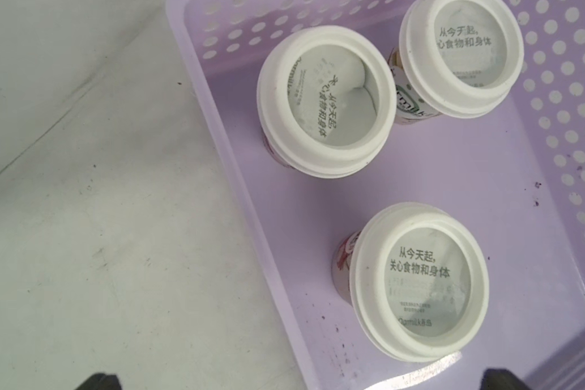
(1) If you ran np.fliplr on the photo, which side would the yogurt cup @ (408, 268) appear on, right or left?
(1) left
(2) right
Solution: 1
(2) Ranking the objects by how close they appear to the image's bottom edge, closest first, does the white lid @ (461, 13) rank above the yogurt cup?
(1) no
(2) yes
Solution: 1
